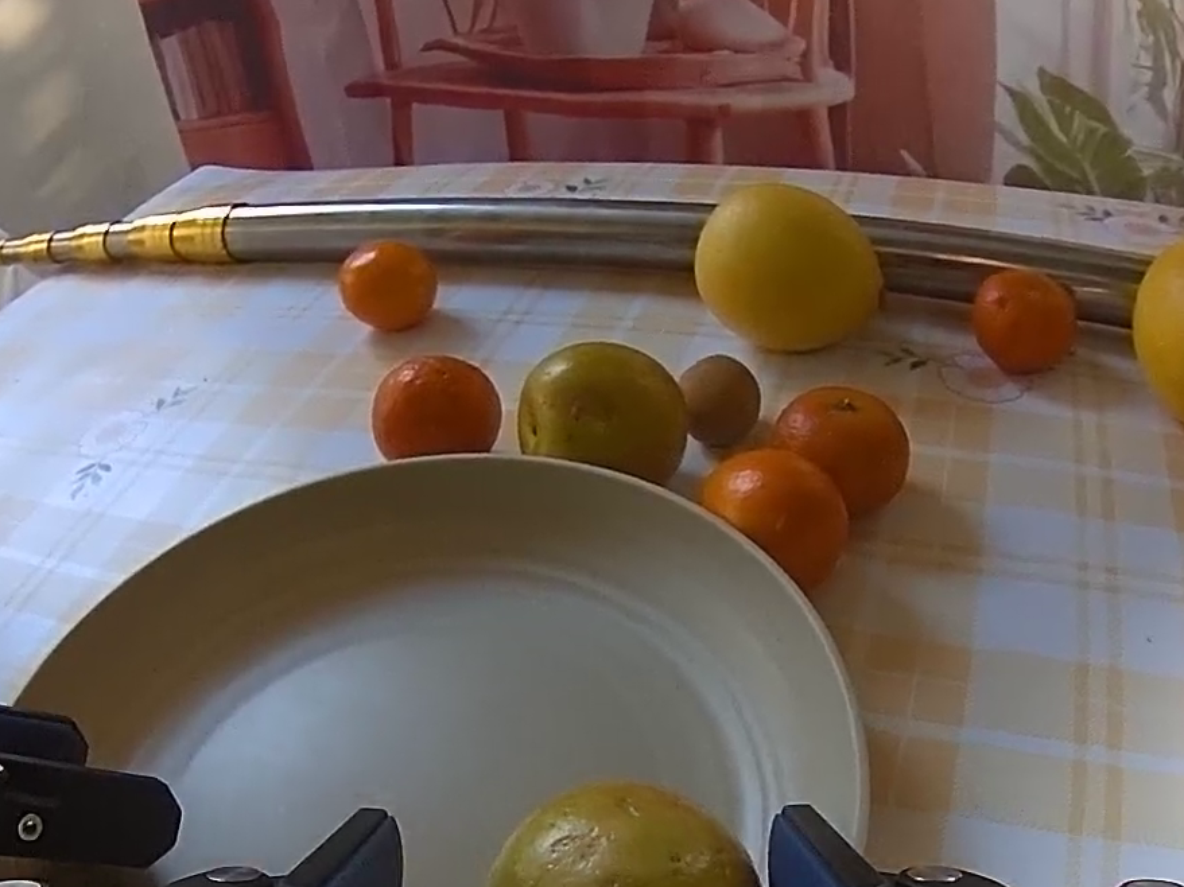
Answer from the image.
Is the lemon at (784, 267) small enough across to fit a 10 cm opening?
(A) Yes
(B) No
(A)
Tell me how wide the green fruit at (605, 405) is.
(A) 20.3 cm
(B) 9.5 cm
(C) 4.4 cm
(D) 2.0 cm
(C)
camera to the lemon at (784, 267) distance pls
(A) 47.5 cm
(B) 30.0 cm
(B)
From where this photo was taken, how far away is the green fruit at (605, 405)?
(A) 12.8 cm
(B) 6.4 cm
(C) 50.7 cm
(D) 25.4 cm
(D)
